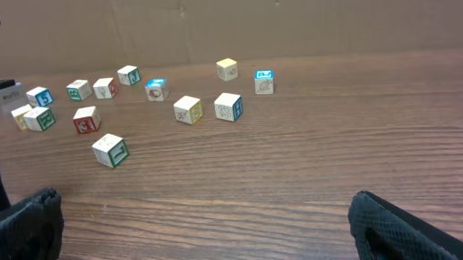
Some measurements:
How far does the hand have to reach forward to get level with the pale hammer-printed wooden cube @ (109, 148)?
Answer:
9.2 inches
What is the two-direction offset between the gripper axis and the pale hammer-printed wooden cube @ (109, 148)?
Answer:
Left 5.2 inches, then down 5.4 inches
